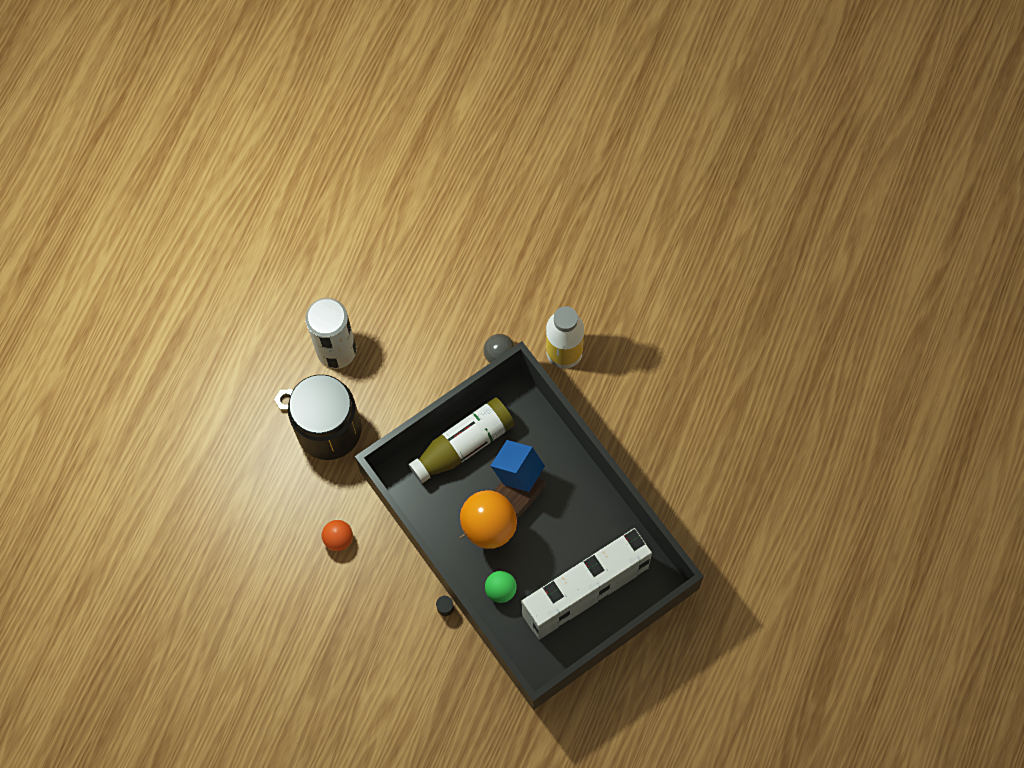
[INFO] Distance (the ball at (500, 586), the block at (517, 465)): 15 cm
[INFO] est. distance the can at (331, 333) to the bottle at (564, 338): 29 cm
[INFO] camera range to the ball at (500, 586): 242 cm
[INFO] the bottle at (564, 338) camera distance: 245 cm
[INFO] distance from point (860, 146) to point (527, 358): 56 cm
[INFO] the can at (331, 333) z distance from camera: 243 cm
[INFO] point (937, 297) → point (441, 529) length: 73 cm
